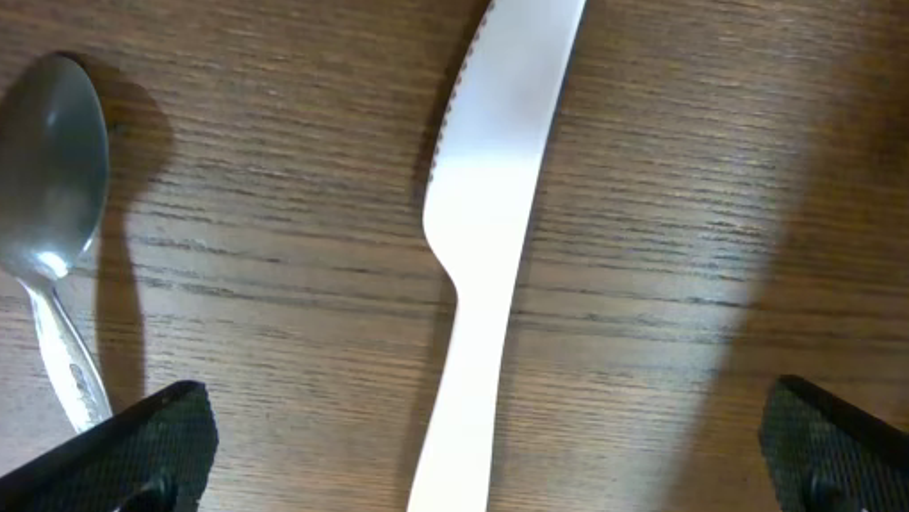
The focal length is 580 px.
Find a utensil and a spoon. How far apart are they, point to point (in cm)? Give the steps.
Utensil: pixel (508, 84), depth ≈ 11.3 cm
Spoon: pixel (40, 175), depth ≈ 10.8 cm
Gap across the image ≈ 9.1 cm
Depth gap = 11.3 - 10.8 = 0.5 cm
Total distance = √(gap across the image² + depth gap²) = √(9.1² + 0.5²) = 9.1 cm
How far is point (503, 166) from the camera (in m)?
0.120
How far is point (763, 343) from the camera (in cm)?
14.4
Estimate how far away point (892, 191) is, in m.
0.126
